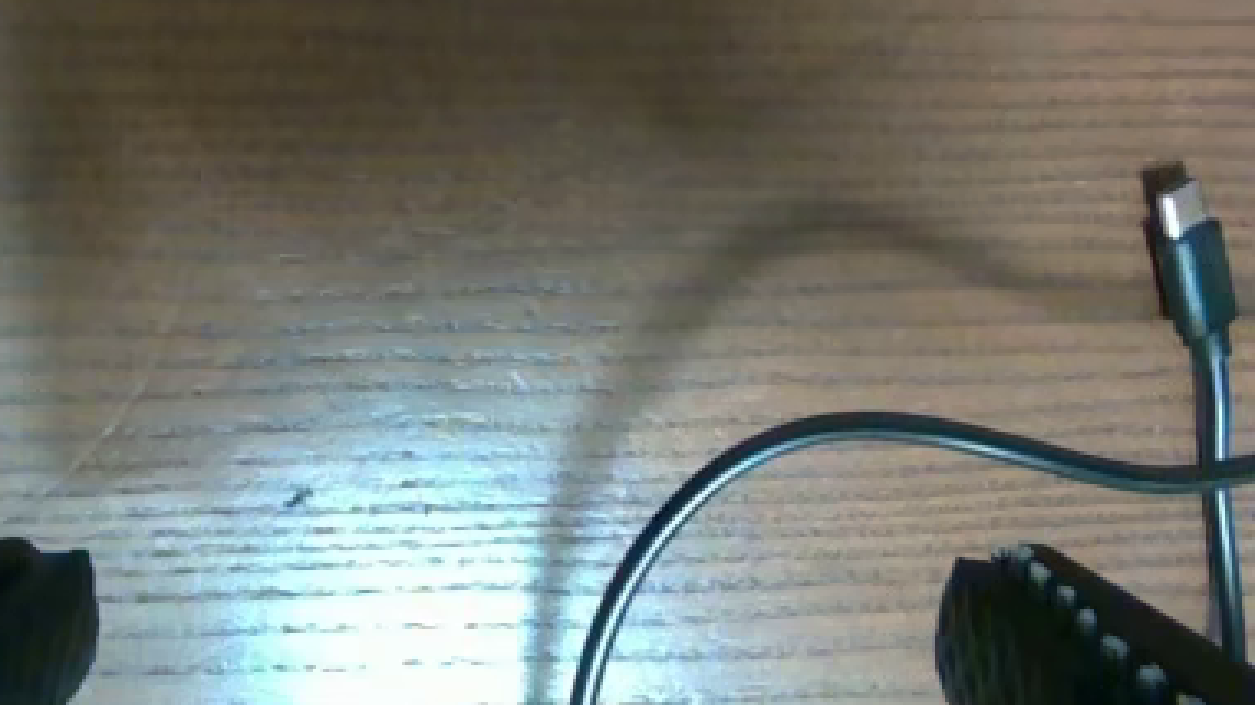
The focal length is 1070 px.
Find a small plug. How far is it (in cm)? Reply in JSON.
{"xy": [1187, 242], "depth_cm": 15.9}
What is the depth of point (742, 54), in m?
0.150
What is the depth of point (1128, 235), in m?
0.162
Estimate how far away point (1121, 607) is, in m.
0.080
